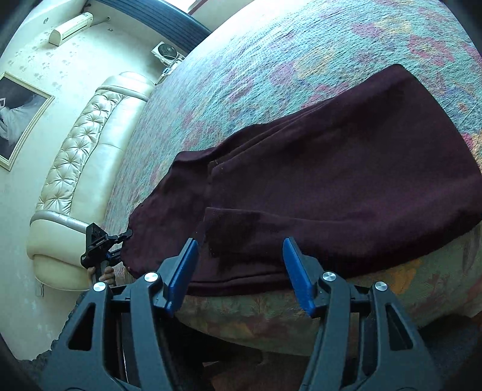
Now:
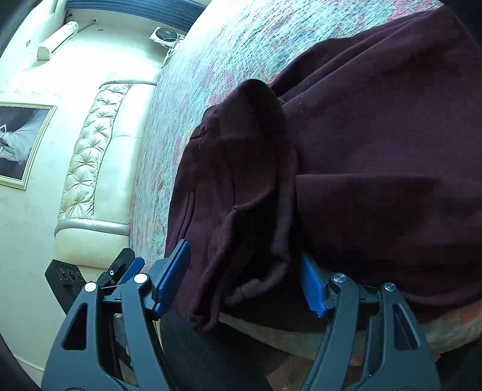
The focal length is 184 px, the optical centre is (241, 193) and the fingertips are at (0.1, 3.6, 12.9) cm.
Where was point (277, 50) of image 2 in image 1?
[231, 119]
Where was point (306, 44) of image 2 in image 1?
[247, 120]
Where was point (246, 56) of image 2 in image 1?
[213, 116]
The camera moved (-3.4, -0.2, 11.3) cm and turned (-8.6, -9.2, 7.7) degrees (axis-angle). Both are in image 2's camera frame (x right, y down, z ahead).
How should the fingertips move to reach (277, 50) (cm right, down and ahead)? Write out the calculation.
Match in image 1: (231, 119)
Lens distortion: too large to triangulate
Estimated depth ~ 16.6 cm
Right of the camera ~ 4.3 cm
Down from the camera ~ -17.1 cm
From the fingertips = (right, down, depth) - fingertips = (4.3, -17.1, 16.6) - (0.1, 3.6, 12.9) = (4.2, -20.7, 3.7) cm
Is that point where the fingertips would close? no
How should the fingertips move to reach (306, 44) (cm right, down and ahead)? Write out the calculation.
Match in image 1: (247, 120)
Lens distortion: too large to triangulate
Estimated depth ~ 13.2 cm
Right of the camera ~ 6.7 cm
Down from the camera ~ -15.3 cm
From the fingertips = (right, down, depth) - fingertips = (6.7, -15.3, 13.2) - (0.1, 3.6, 12.9) = (6.6, -18.9, 0.3) cm
Is that point where the fingertips would close? no
